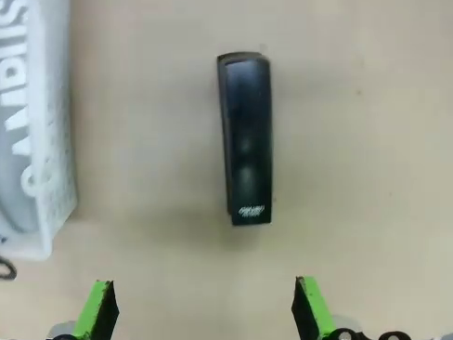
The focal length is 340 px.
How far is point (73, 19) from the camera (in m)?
0.23
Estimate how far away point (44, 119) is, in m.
0.18
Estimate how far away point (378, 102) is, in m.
0.23
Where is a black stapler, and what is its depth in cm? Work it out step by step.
Pixel: (244, 140)
Edges: (222, 140), (272, 137)
Apparent size = √((272 - 222)² + (140 - 137)²) = 50 px
True size ≈ 3.1 cm
Depth = focal length × true size / apparent size = 340 × 3.1 / 50 = 21.1 cm
